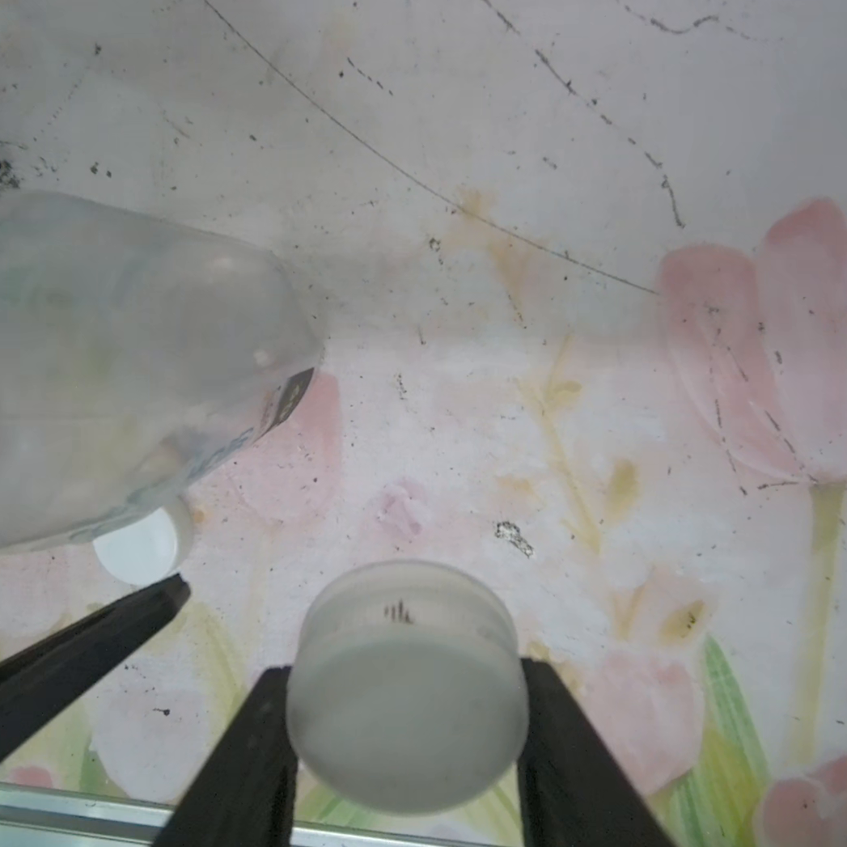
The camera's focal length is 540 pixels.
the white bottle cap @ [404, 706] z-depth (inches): 3.2
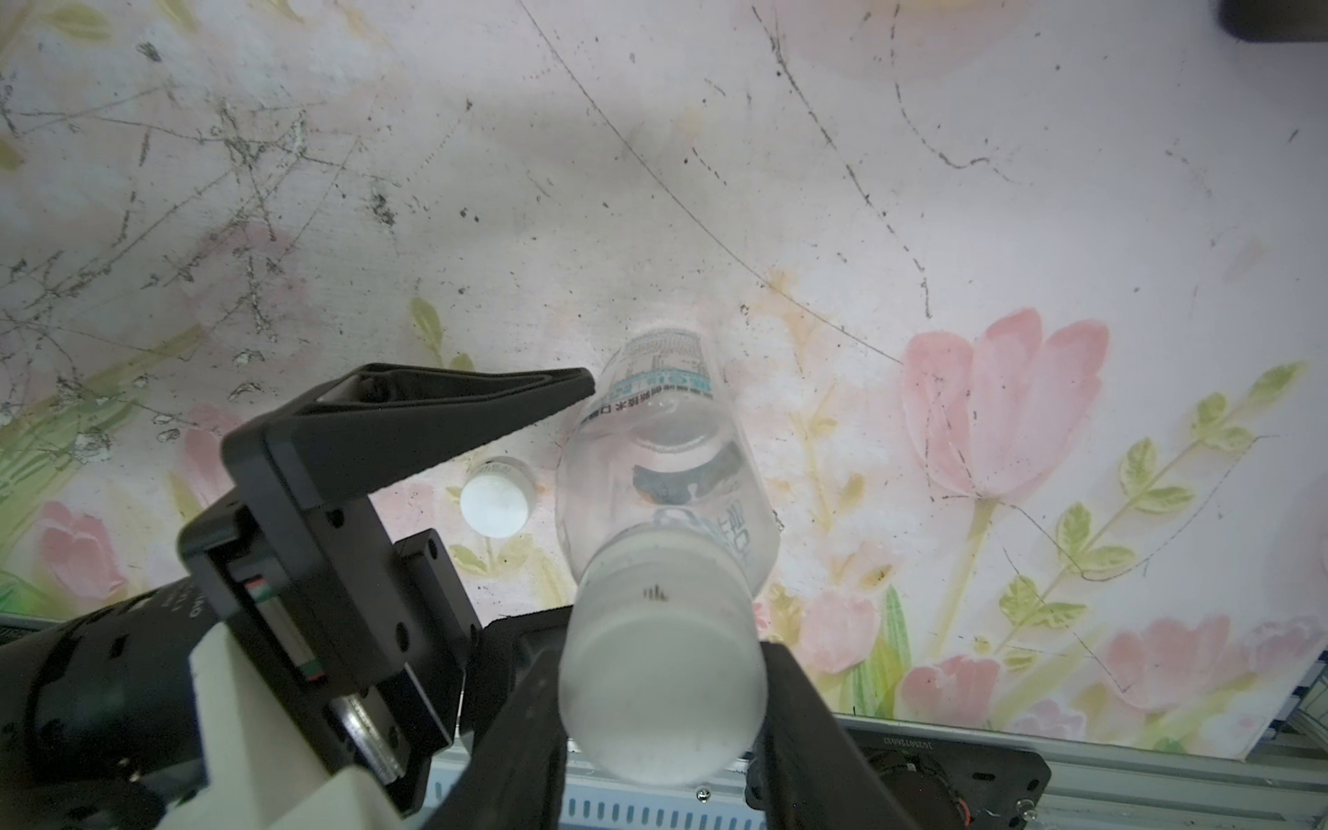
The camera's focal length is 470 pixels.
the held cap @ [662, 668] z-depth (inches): 3.2
